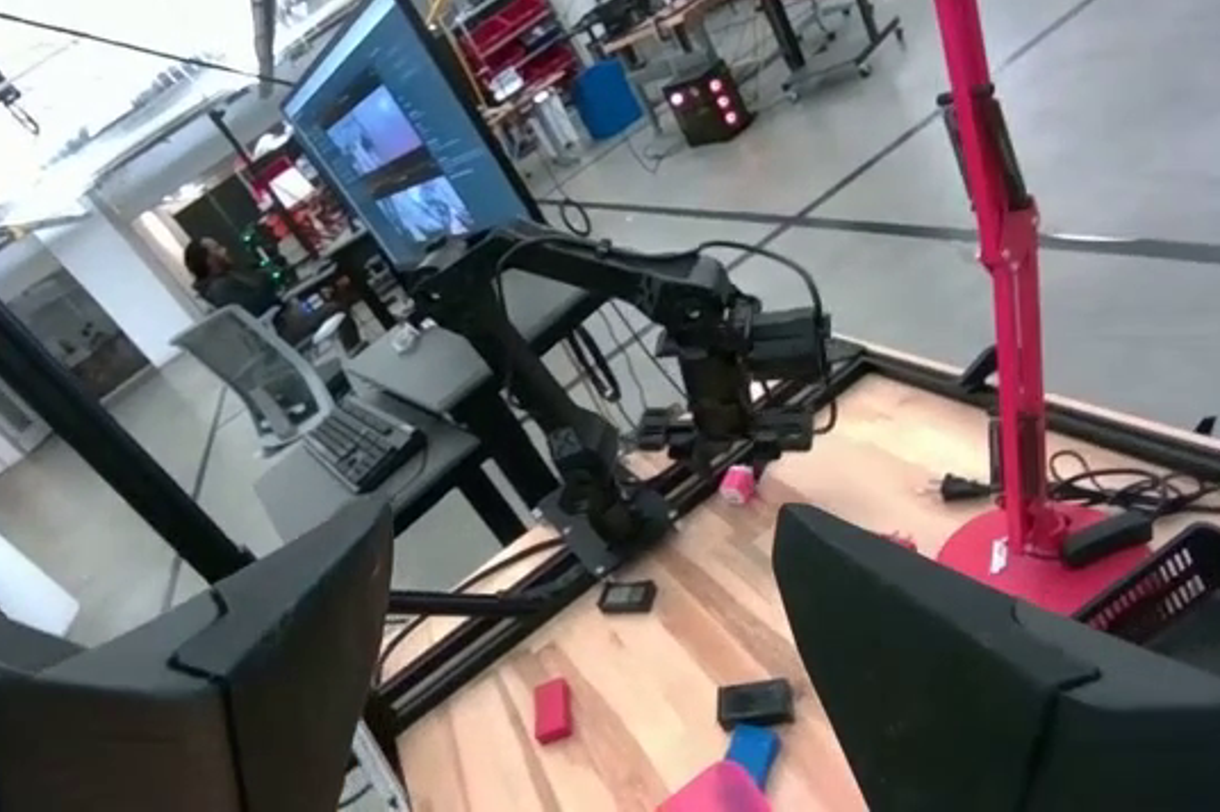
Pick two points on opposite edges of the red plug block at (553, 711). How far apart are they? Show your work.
True span ≈ 6.2 cm
Edge pixels: (553, 678), (553, 740)
Apparent span = 740 − 678 = 62 px
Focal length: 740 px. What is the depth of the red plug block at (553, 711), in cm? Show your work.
Depth = focal length × true span ÷ apparent span = 740 × 6.2 ÷ 62 = 74.0 cm
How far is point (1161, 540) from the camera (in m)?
0.557
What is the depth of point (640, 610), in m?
0.806
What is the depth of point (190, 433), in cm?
564.5
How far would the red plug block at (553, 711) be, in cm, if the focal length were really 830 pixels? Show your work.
Depth = focal length × true span ÷ apparent span = 830 × 6.2 ÷ 62 = 83.0 cm
